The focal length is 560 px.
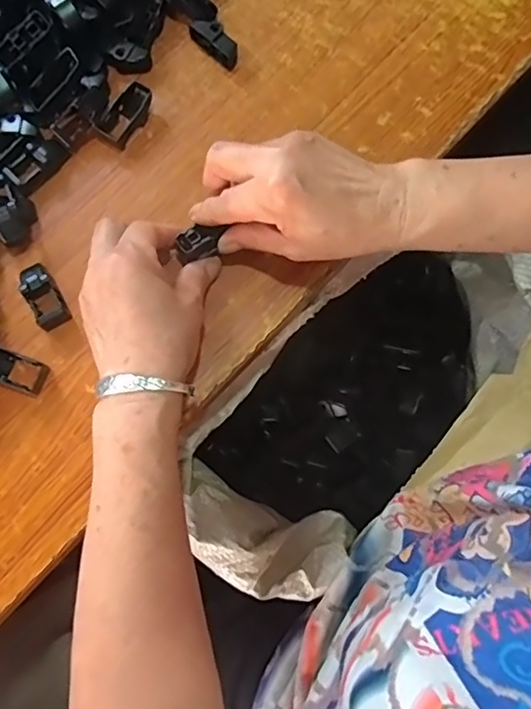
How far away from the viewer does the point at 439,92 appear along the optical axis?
1.433 feet

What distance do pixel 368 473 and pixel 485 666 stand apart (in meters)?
0.29

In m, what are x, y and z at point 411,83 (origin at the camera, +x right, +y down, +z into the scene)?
(0.117, -0.218, 0.438)

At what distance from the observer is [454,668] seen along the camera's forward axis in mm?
240

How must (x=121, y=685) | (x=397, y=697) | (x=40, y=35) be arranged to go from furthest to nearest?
1. (x=40, y=35)
2. (x=121, y=685)
3. (x=397, y=697)

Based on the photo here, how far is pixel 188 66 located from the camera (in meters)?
0.44

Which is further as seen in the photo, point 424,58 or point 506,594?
point 424,58

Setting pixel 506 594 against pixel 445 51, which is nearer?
pixel 506 594

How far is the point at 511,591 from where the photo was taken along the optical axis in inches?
10.30

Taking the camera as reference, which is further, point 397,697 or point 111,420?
point 111,420

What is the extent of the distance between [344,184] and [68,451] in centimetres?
25.6

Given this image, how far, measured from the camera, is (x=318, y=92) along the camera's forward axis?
0.44 metres

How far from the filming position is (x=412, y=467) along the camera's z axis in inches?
19.93

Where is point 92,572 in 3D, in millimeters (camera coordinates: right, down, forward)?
(-93, 116, 304)

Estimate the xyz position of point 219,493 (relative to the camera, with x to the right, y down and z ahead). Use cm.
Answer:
(-3.6, 10.6, 43.7)

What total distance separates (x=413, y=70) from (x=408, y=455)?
324 millimetres

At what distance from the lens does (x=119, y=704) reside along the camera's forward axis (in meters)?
0.27

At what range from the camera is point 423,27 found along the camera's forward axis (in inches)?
17.53

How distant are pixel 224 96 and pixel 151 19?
3.37 inches

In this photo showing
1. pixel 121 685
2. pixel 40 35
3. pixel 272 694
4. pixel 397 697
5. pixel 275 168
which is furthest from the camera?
pixel 272 694

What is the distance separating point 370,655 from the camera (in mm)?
279

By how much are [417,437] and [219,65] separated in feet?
1.19

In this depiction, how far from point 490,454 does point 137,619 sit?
0.27 m
